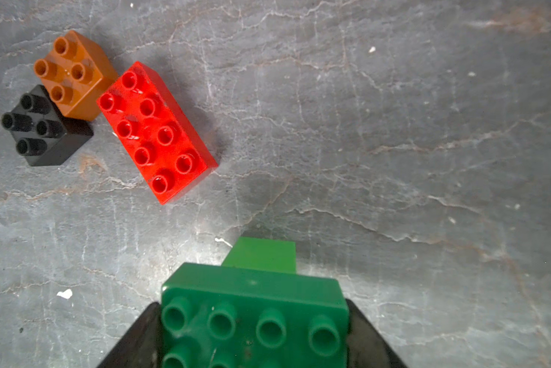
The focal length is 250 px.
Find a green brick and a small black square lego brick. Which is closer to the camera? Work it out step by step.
Green brick: at (221, 303), depth ≈ 8.1 cm
Small black square lego brick: at (50, 136), depth ≈ 13.7 cm
Comparison: 8.1 < 13.7
Answer: green brick
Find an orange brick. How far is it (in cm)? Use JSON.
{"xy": [75, 72], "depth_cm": 13.2}
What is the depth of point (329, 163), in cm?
13.3
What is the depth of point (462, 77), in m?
0.12
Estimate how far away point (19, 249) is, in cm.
17.0
